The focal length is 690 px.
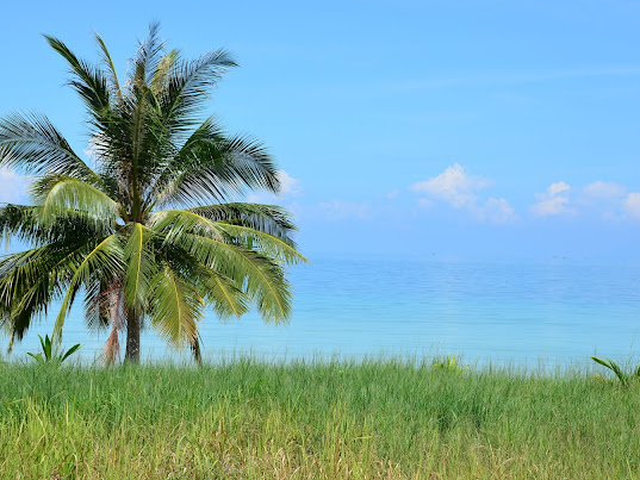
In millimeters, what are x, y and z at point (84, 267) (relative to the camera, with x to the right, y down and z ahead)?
(-3861, 448, 11187)

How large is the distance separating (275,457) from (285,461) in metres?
0.21

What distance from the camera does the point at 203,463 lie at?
5391 millimetres

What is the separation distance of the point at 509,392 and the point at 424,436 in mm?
2855

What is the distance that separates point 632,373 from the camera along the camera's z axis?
10674mm

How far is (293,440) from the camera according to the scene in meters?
6.21

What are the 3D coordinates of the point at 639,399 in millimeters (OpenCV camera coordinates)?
(4110, 2055, 8972)

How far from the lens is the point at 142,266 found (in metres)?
11.4

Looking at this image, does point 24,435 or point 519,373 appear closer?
point 24,435

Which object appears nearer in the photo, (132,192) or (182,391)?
(182,391)

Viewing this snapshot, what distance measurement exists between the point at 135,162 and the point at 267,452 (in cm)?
865

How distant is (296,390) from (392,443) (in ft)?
6.20

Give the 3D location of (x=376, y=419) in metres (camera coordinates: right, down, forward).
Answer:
(0.55, 1.77, 6.78)

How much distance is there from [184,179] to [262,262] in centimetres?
253

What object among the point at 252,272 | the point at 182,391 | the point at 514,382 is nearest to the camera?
the point at 182,391

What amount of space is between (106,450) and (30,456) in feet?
1.86

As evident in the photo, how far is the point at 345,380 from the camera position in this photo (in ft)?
29.5

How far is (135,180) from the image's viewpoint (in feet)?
43.7

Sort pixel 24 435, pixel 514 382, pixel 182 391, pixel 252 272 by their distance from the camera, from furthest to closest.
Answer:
pixel 252 272 > pixel 514 382 > pixel 182 391 > pixel 24 435

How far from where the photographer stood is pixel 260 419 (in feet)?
21.0

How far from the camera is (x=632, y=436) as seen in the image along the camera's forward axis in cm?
693

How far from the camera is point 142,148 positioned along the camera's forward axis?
43.0ft
